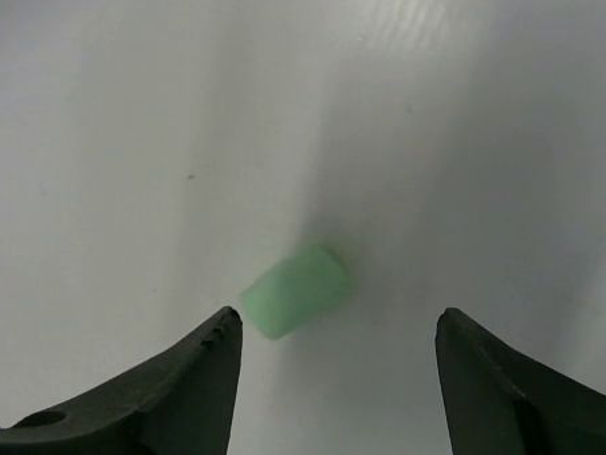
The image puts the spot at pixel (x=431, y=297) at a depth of 7.7 inches.
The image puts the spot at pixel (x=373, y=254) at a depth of 7.7 inches.
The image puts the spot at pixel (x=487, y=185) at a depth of 6.8 inches.
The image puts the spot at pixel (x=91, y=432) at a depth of 2.6 inches.
